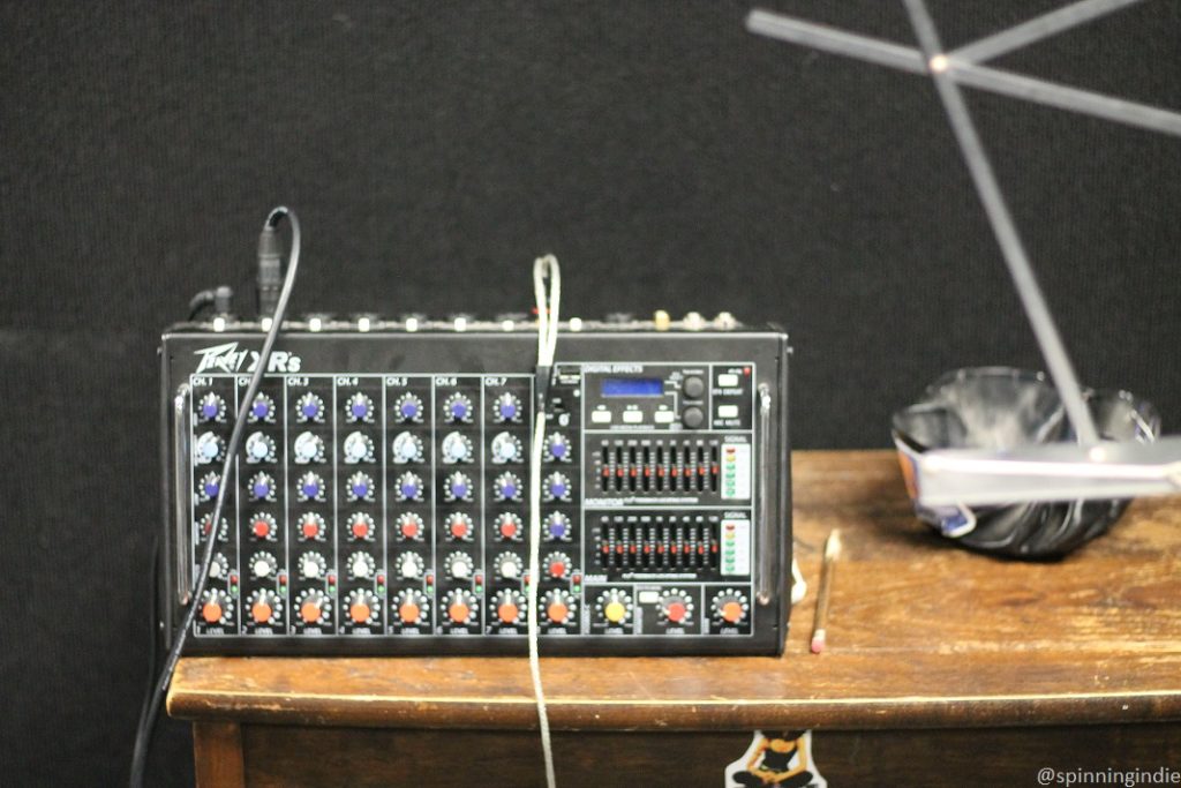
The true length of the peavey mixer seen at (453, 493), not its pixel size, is 0.52 metres.
